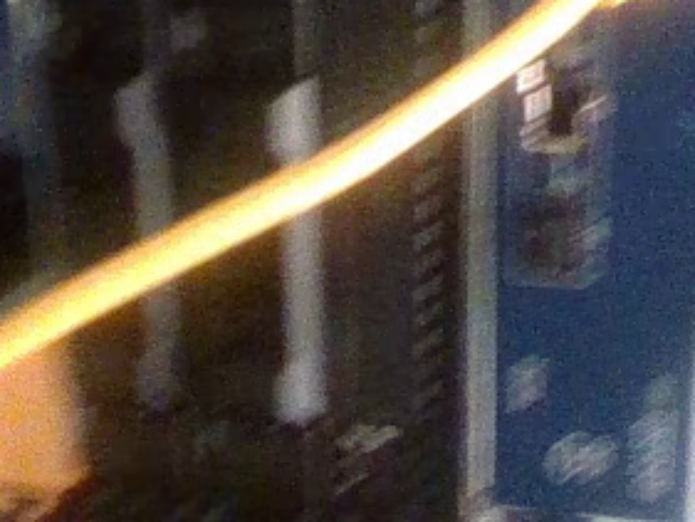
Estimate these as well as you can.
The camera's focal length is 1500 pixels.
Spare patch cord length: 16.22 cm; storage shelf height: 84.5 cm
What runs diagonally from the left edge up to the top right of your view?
It is a bright yellow cable.

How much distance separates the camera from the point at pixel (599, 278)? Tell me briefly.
About 29.6 centimeters from the camera.

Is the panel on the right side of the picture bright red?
No, it's blue.

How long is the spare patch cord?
16.22 cm

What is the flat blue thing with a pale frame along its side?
A blue equipment panel

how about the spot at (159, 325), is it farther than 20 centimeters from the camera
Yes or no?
yes

